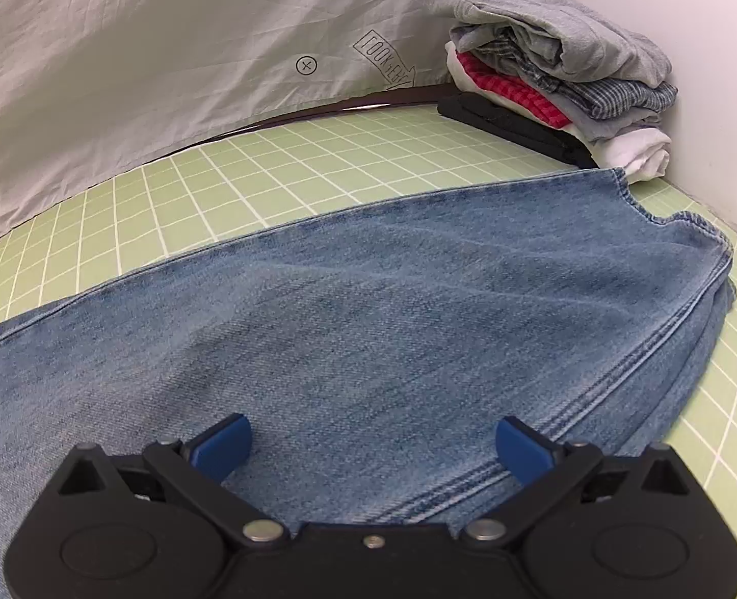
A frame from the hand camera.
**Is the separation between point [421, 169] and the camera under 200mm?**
No.

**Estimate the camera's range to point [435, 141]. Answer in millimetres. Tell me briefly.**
Point [435, 141] sits about 422mm away.

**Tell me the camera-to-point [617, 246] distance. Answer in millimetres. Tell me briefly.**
238mm from the camera.

